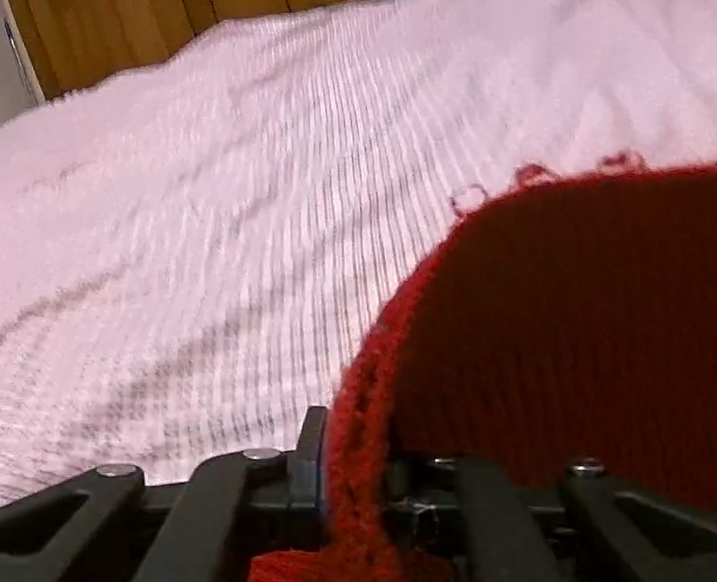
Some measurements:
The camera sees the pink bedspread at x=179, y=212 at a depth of 60.1 centimetres.
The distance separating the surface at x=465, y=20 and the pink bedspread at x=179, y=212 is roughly 57.1 centimetres.
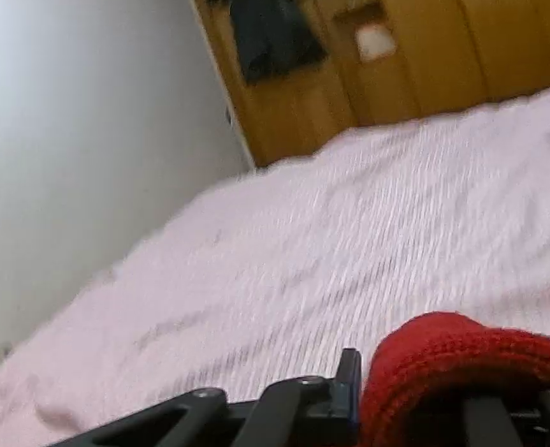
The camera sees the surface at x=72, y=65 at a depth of 245.3 centimetres.
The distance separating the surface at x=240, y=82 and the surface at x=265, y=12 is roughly 67.9 centimetres.
